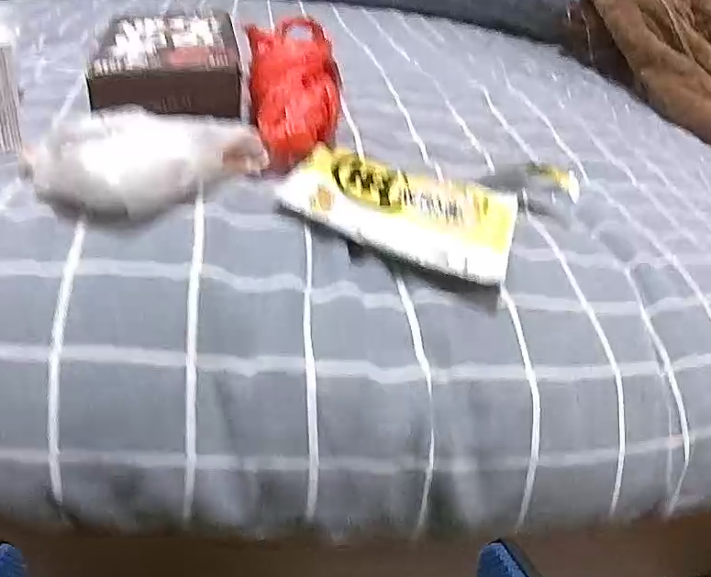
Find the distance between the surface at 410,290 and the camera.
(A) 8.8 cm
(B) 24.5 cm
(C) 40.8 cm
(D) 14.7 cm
B
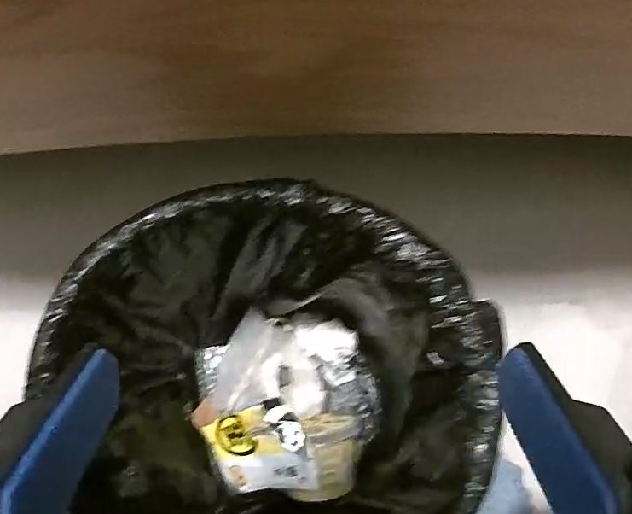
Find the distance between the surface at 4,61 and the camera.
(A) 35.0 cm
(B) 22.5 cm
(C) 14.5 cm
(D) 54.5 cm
B
